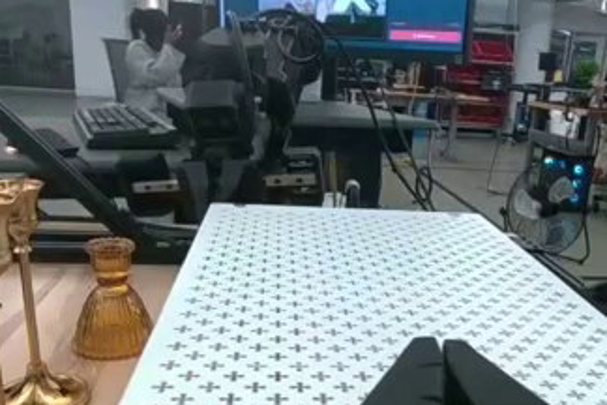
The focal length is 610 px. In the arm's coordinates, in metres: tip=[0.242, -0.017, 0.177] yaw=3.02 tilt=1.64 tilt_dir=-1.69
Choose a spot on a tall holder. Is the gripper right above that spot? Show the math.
Tall holder: at (47, 396)
Where the gripper would land: below the image
Error right in the image ≈ -0.232 m
Error up in the image ≈ 0.278 m
Image right, in the arm's axes = (cos(yaw), sin(yaw)) = (cos(3.02), sin(3.02)) = (-0.993, 0.121)
Image up, in the arm's axes = (-sin(yaw), cos(yaw)) = (-0.121, -0.993)
Move = error right × image right + error up × image up = -0.232 × (-0.993, 0.121) + 0.278 × (-0.121, -0.993) = (0.197, -0.304) m
Target = tip + move = (0.242, -0.017) + (0.197, -0.304) = (0.439, -0.321) m
Length of the move = √(0.197² + (-0.304)²) = 0.362 m
Lined up (within 0.02 m)? 0.362 ≥ 0.02, so no
